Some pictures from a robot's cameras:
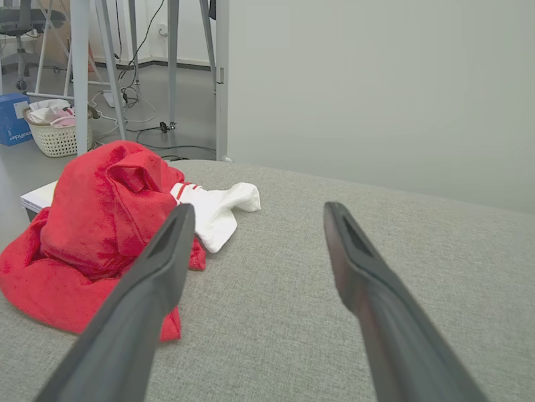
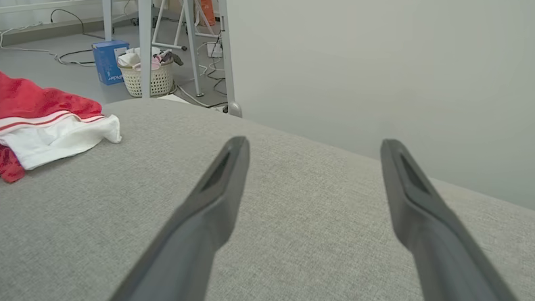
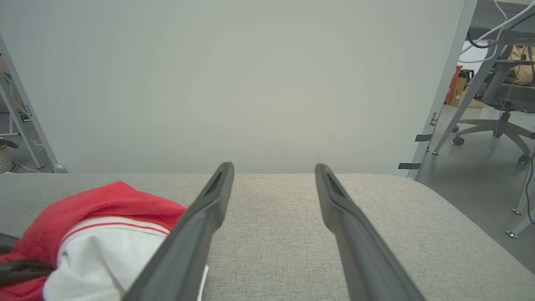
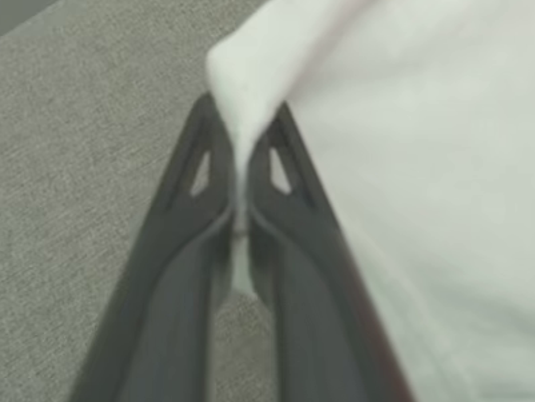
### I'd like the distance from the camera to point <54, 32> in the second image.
275.5 cm

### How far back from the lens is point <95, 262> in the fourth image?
23.5 cm

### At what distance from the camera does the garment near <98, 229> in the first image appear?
23.9 cm

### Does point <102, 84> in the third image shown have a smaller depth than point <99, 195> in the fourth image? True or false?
false

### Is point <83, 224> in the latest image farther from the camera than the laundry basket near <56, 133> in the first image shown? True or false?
false

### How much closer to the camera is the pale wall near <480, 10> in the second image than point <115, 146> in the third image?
23.2 cm

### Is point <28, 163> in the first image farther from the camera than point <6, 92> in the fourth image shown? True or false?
true

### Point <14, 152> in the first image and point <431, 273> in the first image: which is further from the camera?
point <14, 152> in the first image

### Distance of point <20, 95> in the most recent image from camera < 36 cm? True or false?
true

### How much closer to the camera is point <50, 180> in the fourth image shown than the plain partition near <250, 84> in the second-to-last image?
28.8 cm

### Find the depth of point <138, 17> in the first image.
276.1 cm

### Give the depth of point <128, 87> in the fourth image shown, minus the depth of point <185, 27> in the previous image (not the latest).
-23.3 cm

